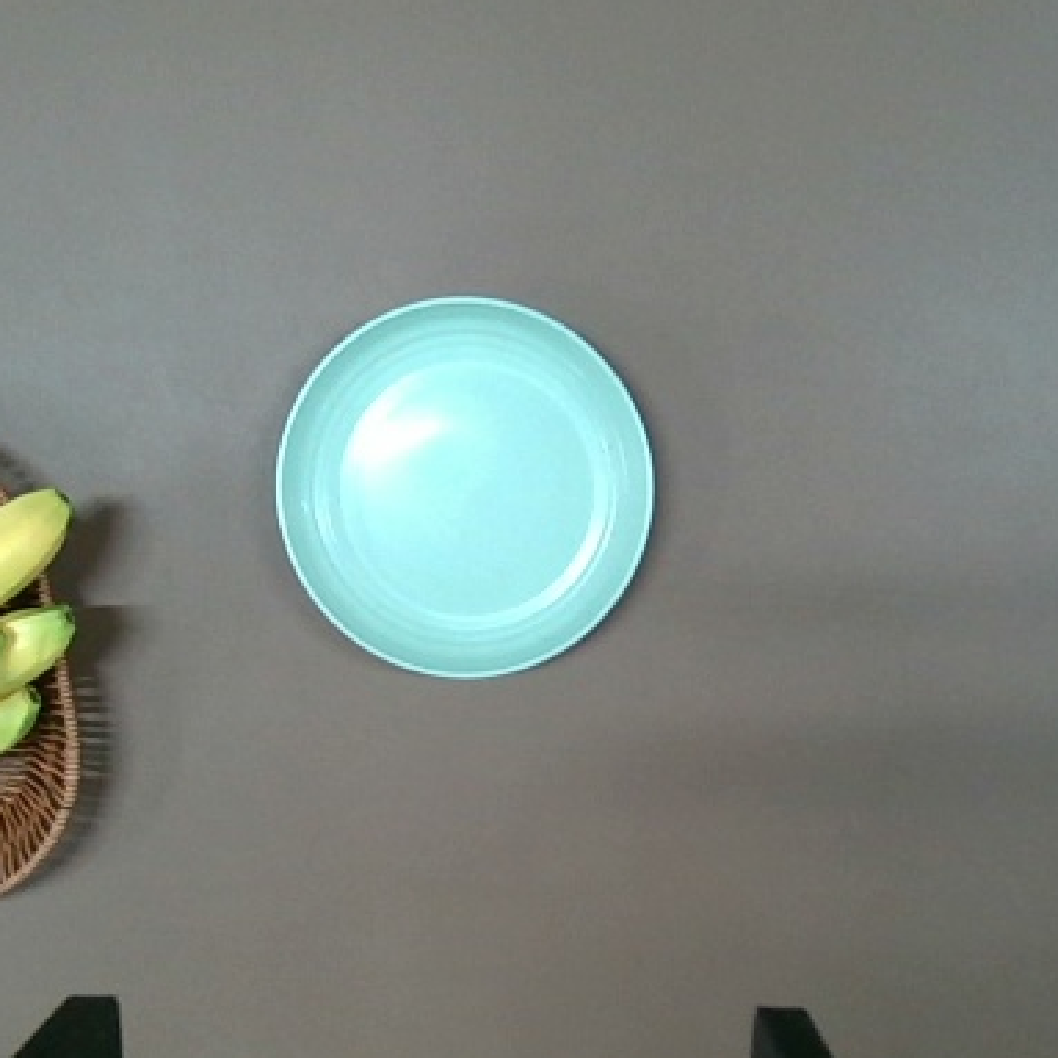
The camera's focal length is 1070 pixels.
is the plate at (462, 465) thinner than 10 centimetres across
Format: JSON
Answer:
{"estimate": false}
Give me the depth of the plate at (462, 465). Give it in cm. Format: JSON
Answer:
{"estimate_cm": 57.9}
